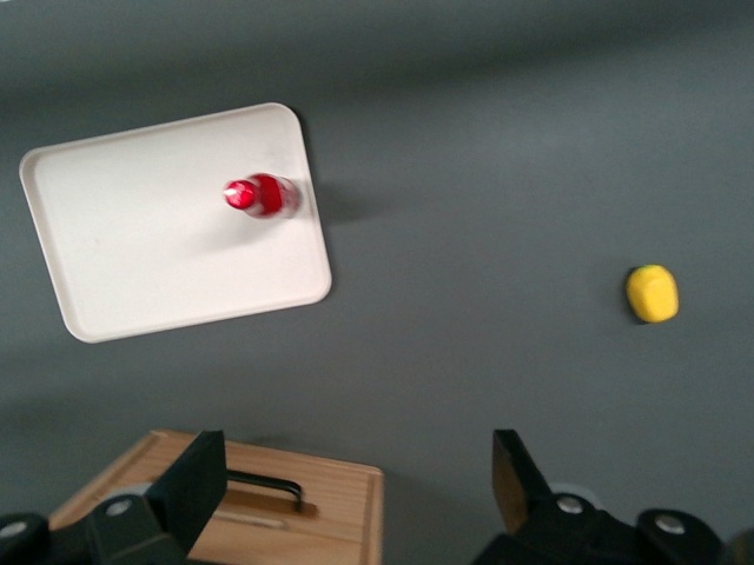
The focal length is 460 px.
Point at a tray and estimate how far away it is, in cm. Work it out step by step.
Position in the image: (140, 259)
Edge pixels: (43, 252), (315, 198)
Span in the image = sqrt((315 - 43)^2 + (252 - 198)^2) = 277 px
True span ≈ 37.9 cm
Depth = focal length * true span / span in the image = 460 * 37.9 / 277 = 62.9 cm
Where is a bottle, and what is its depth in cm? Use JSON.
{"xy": [262, 194], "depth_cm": 45.5}
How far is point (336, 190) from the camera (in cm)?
60.3
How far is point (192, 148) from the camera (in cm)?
59.2
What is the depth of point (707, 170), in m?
0.60
